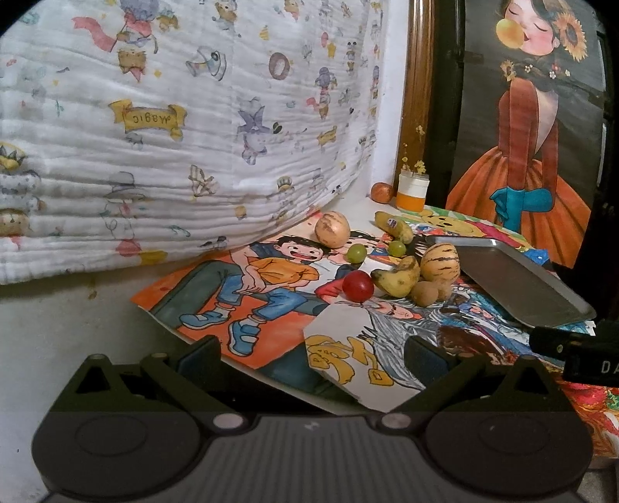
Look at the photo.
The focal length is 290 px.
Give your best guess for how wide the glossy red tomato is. About 3.0 cm.
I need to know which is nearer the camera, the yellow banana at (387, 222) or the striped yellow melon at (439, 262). The striped yellow melon.
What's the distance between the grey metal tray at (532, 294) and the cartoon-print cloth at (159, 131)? About 49.4 cm.
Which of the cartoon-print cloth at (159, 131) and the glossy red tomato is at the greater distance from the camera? The glossy red tomato.
